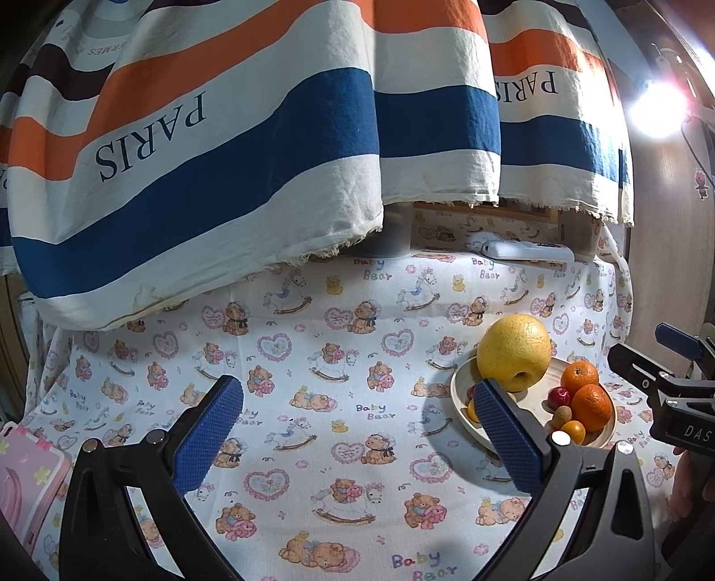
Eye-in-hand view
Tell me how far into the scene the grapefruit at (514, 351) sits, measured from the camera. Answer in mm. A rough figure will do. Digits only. 237
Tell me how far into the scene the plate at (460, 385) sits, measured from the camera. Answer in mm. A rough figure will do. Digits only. 274
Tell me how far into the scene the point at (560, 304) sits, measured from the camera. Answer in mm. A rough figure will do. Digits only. 325
